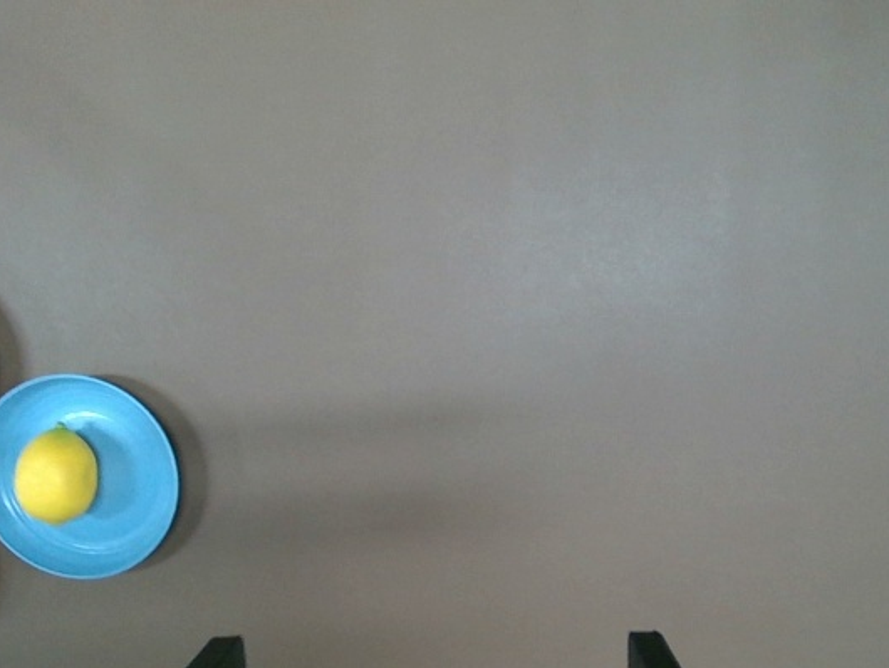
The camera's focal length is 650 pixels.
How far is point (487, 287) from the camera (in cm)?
59.6
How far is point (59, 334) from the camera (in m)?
0.618
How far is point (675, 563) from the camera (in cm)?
62.3
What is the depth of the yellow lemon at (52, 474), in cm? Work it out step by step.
Actual size ~ 7.8 cm
Opposite edges: (25, 447), (88, 510)
Size in pixels = sqrt((88 - 25)**2 + (510 - 447)**2) = 89 px
Depth = focal length * actual size / size in pixels = 650 * 7.8 / 89 = 57.0 cm
